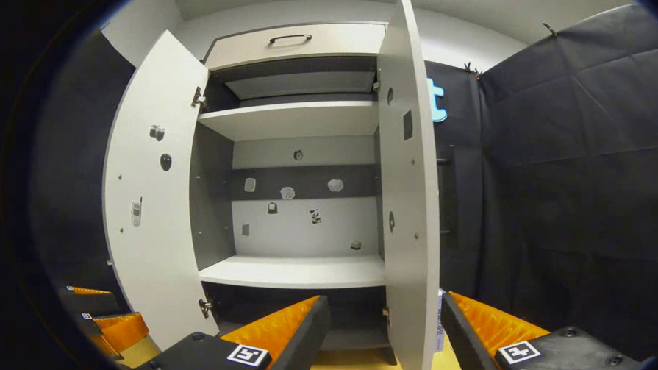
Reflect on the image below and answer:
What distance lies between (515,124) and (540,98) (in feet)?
0.645

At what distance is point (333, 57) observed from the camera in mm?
529

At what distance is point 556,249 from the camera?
1.630 ft

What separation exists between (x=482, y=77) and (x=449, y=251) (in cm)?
109.8

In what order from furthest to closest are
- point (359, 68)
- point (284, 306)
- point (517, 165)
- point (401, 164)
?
point (517, 165), point (284, 306), point (359, 68), point (401, 164)

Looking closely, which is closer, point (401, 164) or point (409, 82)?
point (409, 82)

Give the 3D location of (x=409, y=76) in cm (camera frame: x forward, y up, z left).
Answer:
(26.4, 16.3, -9.8)

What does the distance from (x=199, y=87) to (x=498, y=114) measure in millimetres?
1218

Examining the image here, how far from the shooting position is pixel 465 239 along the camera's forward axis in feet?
3.092

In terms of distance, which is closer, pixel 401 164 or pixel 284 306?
pixel 401 164

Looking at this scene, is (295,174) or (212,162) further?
(295,174)

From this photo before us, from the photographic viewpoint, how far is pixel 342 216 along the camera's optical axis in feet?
2.465

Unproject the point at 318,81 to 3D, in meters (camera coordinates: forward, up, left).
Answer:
(0.678, 0.370, 0.049)

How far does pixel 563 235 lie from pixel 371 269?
0.694 metres

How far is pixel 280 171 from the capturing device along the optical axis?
776mm

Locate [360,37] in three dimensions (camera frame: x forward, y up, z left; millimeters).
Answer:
(510, 449, -57)

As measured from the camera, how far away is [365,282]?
0.446 m

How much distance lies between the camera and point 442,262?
0.920 m

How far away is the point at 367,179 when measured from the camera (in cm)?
75.7

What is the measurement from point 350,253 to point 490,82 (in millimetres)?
1179

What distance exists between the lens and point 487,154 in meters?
0.952

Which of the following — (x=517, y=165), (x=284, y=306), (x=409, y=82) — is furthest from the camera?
(x=517, y=165)

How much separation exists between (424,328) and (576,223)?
0.726 meters
